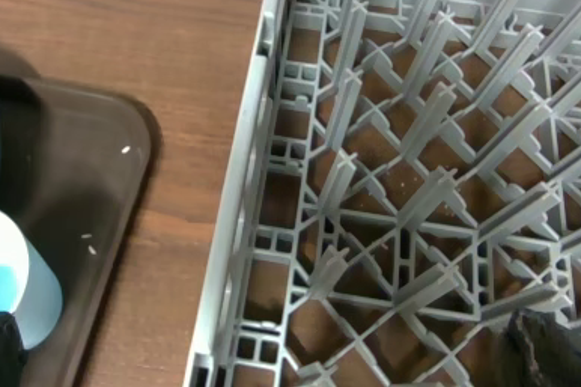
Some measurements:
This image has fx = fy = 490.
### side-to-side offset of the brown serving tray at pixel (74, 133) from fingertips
Approximately 13.5 cm to the left.

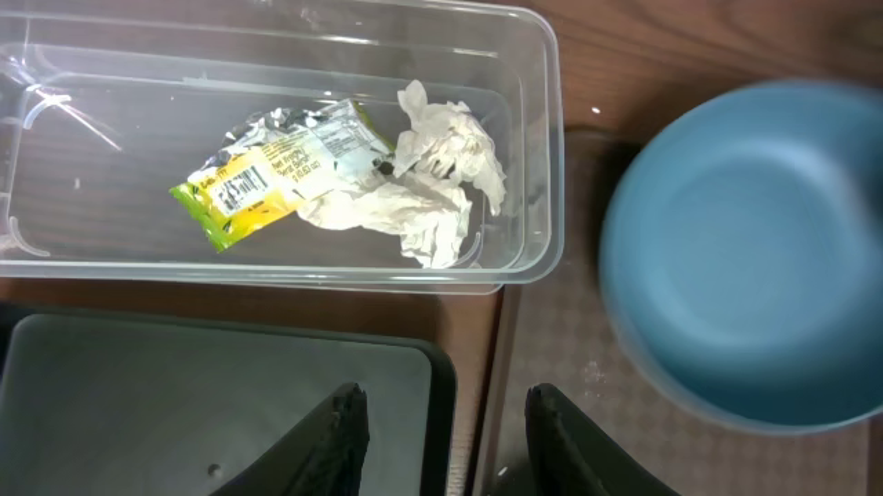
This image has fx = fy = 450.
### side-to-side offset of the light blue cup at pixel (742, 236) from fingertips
Approximately 21.4 cm to the right.

